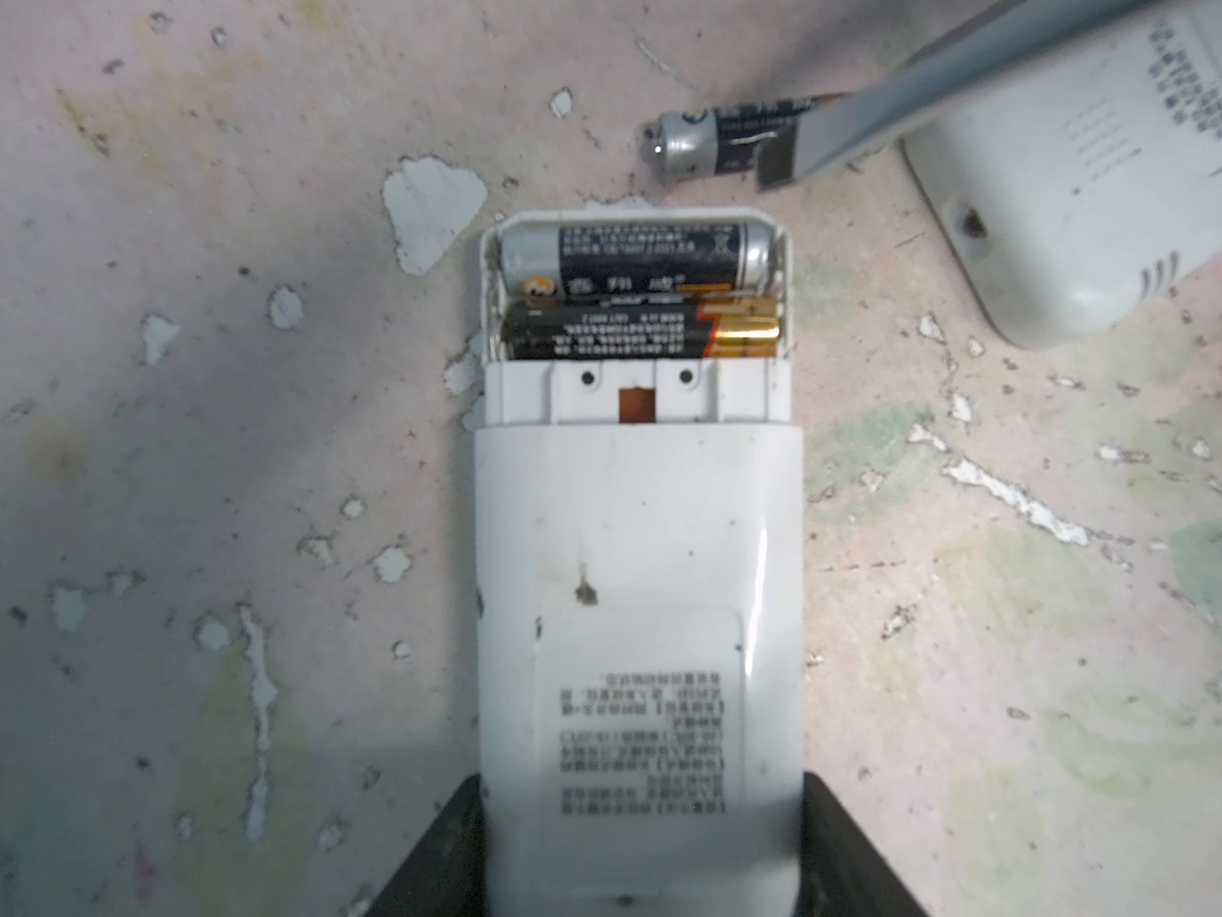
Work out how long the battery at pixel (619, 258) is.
45 mm
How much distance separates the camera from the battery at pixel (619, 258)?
84 mm
